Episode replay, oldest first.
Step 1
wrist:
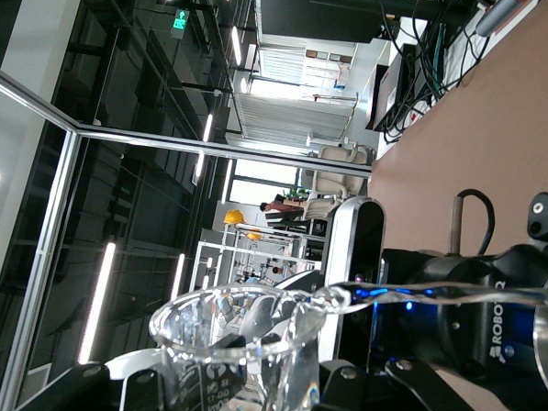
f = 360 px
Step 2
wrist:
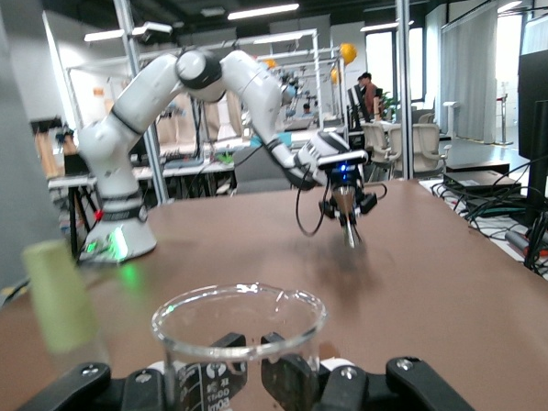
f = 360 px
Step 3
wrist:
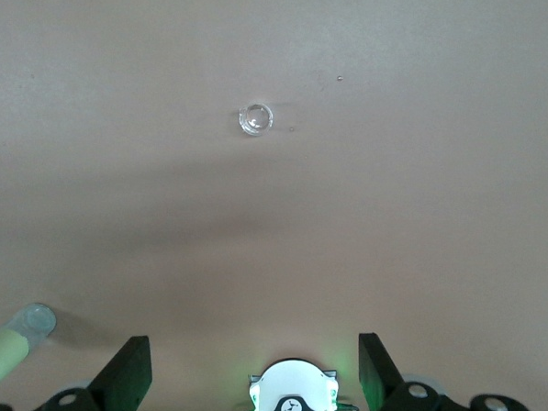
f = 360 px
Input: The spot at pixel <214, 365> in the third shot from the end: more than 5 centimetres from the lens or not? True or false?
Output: true
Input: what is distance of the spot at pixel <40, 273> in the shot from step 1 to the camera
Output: 126.5 centimetres
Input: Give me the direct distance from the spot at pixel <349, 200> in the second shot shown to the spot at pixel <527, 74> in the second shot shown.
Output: 73.6 centimetres
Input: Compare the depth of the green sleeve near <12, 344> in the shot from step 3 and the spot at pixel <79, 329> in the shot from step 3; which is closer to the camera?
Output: the green sleeve near <12, 344> in the shot from step 3
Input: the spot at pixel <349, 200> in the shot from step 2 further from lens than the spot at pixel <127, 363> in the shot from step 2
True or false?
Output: true
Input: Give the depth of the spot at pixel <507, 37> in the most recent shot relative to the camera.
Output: 55.2 centimetres
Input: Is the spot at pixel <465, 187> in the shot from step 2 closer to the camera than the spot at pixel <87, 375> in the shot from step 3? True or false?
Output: false
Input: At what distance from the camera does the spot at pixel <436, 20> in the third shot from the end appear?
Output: 74.4 centimetres
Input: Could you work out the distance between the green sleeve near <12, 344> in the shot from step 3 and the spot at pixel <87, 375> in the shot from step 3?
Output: 20.2 centimetres
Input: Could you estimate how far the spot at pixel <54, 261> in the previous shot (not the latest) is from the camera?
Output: 48.8 centimetres
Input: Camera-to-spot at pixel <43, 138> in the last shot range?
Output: 62.1 centimetres
